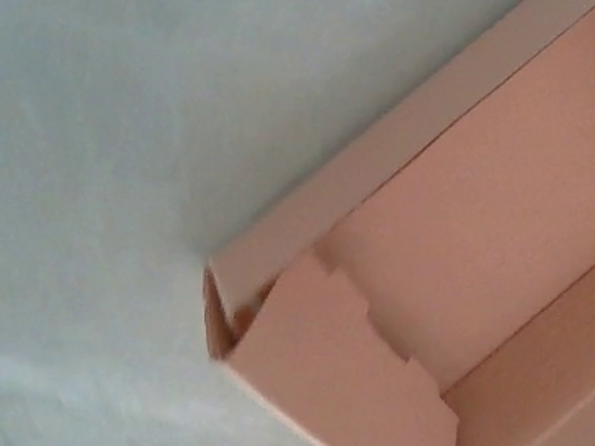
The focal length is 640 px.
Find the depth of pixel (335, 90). 185 millimeters
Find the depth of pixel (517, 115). 202 millimeters
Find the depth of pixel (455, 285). 216 millimeters
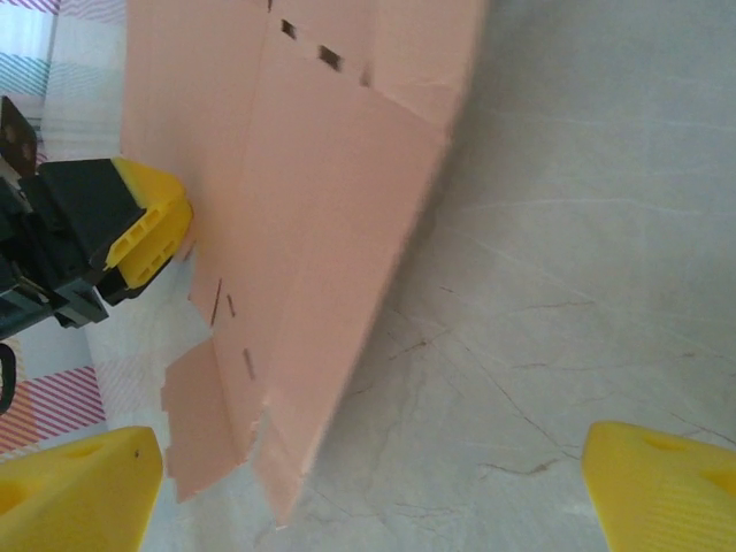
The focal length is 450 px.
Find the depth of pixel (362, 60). 155 millimeters
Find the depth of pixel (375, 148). 152 millimeters
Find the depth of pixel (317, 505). 234 millimeters
